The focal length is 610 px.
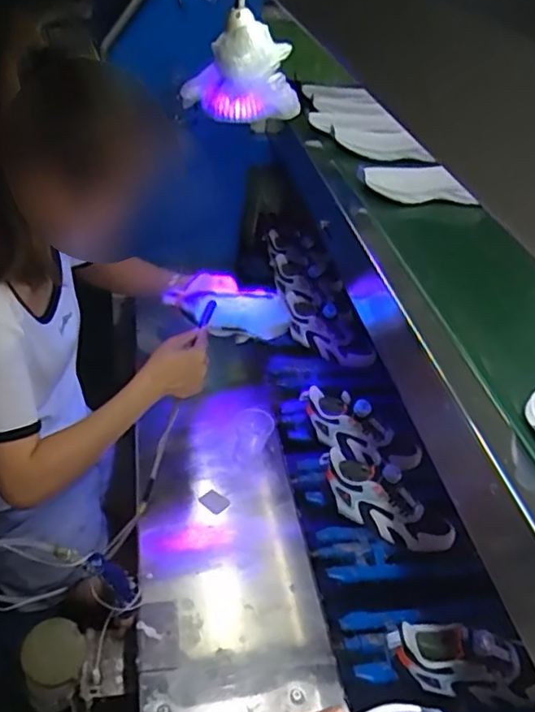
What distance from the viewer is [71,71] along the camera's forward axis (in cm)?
87.1

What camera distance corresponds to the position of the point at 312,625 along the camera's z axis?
2.420ft

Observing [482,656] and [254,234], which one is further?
[254,234]

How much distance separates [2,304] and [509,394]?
0.55 metres

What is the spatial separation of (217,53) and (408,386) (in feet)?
1.80

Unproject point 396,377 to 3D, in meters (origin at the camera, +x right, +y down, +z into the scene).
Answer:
(0.202, 0.034, 0.962)

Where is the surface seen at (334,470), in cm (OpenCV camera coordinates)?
(9.9, 16.9, 89.5)

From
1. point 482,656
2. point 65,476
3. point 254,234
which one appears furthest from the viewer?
point 254,234

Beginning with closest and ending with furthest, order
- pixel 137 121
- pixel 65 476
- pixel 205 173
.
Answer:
pixel 65 476
pixel 137 121
pixel 205 173

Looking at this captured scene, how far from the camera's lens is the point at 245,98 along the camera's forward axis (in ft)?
2.26

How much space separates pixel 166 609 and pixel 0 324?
1.291 ft

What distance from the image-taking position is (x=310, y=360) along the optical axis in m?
1.15

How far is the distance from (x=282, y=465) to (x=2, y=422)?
40.3 cm

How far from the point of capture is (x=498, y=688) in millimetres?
704

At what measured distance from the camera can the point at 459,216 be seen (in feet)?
2.75

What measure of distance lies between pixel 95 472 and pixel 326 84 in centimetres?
75.4

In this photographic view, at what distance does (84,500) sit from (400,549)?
48.8cm

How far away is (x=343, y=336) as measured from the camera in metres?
1.14

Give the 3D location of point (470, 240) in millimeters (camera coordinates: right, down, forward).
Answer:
(262, -149, 798)

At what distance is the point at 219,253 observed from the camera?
1.33m

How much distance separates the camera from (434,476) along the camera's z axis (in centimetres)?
93.4

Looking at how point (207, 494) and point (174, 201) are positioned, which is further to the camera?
point (174, 201)

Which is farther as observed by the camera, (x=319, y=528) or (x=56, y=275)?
(x=319, y=528)
